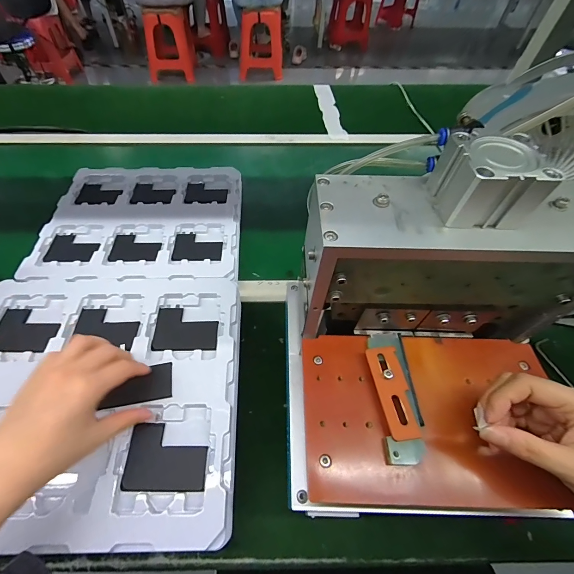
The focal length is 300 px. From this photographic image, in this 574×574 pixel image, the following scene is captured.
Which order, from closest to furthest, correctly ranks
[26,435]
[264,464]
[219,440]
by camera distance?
[26,435] → [219,440] → [264,464]

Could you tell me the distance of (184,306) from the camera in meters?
0.39

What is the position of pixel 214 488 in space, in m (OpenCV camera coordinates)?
(-0.067, 0.183, 0.277)

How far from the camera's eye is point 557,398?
23.1 cm

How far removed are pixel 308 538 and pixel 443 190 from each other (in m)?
0.35

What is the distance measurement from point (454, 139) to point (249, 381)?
0.33 m

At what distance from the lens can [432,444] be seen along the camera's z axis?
288 mm

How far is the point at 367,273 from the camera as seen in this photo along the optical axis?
0.24 meters

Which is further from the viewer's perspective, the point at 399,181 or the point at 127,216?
the point at 127,216

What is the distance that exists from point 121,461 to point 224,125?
908mm

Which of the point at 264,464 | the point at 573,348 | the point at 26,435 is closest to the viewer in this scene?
the point at 26,435

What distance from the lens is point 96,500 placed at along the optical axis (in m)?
0.26

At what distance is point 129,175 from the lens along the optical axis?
0.58m

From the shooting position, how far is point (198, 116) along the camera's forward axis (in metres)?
0.91

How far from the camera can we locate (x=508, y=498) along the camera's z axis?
0.27 meters

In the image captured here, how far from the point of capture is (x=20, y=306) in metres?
0.38

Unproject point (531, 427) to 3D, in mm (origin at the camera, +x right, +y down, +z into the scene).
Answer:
(201, 116, 269)

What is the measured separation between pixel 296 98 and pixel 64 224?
817 mm

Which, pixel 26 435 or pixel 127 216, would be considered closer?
pixel 26 435

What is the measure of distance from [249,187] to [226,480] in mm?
508

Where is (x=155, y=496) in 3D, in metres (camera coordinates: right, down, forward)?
(-0.123, 0.192, 0.276)

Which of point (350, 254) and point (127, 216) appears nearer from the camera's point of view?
point (350, 254)

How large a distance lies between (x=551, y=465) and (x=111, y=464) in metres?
0.35
